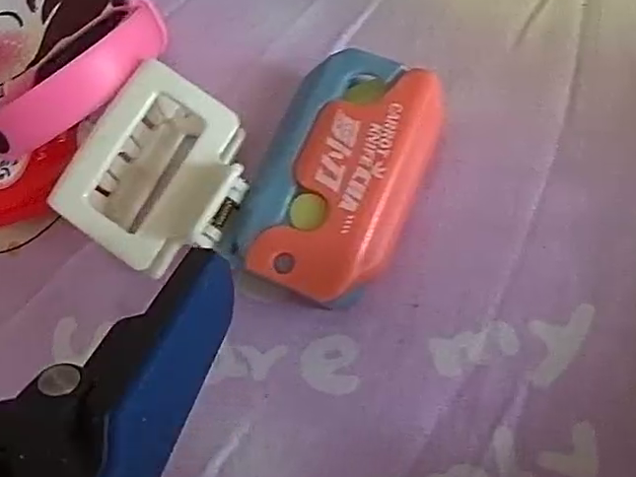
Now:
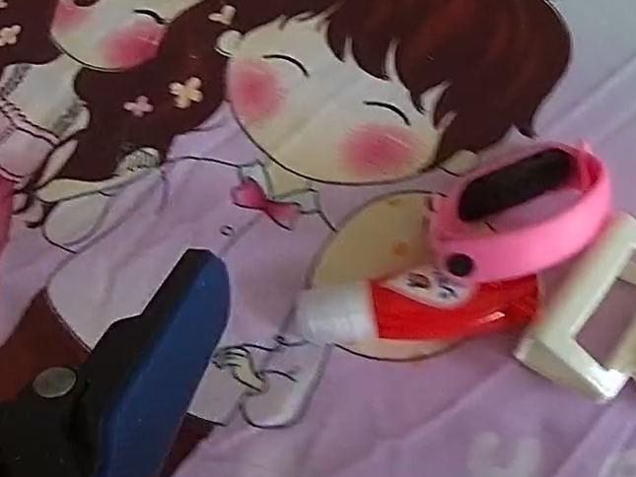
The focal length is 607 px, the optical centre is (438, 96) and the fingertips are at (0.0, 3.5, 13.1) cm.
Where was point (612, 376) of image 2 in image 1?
[142, 241]
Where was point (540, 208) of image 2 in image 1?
[64, 68]
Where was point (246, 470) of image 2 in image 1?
out of view
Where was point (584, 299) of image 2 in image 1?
[100, 156]
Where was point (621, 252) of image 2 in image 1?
[145, 101]
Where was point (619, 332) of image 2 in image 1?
[158, 192]
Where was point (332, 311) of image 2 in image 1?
out of view
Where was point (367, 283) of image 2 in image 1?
out of view
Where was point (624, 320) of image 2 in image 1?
[167, 178]
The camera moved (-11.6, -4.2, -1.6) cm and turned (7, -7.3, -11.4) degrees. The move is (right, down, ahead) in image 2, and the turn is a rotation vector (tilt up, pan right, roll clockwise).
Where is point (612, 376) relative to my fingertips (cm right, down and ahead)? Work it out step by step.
Same point in image 1: (142, 241)
Lens distortion: too large to triangulate
Depth by eye ≈ 15.9 cm
Right of the camera ≈ 5.1 cm
Down from the camera ≈ 8.2 cm
From the fingertips = (right, down, depth) − fingertips = (5.1, 8.2, 15.9) − (0.0, 3.5, 13.1) = (5.1, 4.7, 2.8) cm
Is that point where the fingertips would close? no
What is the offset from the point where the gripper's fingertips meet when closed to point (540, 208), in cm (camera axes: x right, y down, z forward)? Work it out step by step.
Same point in image 1: (64, 68)
Lens distortion: too large to triangulate
Depth by eye ≈ 18.8 cm
Right of the camera = (x − centre x) × depth / focal length = (540 − 438) × 18.8 / 607 = 3.2 cm
Down from the camera = (y − centre y) × depth / focal length = (208 − 96) × 18.8 / 607 = 3.5 cm
From the fingertips = (right, down, depth) − fingertips = (3.2, 3.5, 18.8) − (0.0, 3.5, 13.1) = (3.2, 0.0, 5.7) cm
Is that point where the fingertips would close? no
